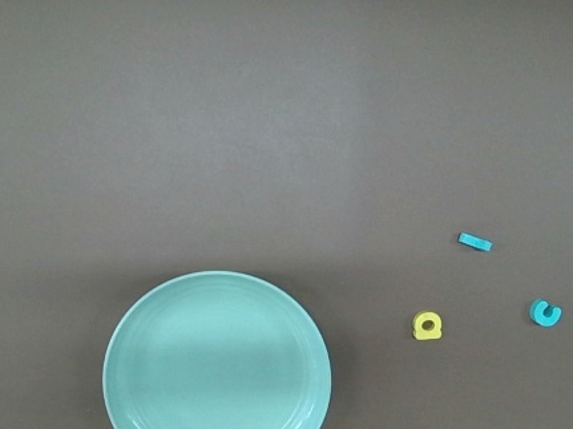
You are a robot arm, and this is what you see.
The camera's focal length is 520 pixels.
Query: From this vantage point, how far off is the green plate at pixel (217, 379) (cm)? No need to be exact. Leave out the unit.
Result: 45
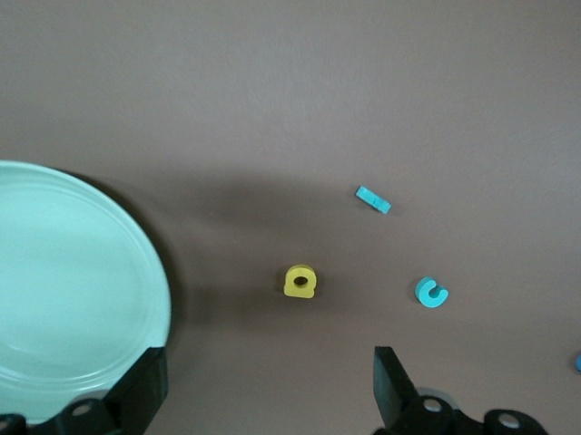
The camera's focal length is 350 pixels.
Query: From this vantage point, how far off is the green plate at pixel (73, 290) (cm)? No need to be exact. Leave out the unit.
Result: 27
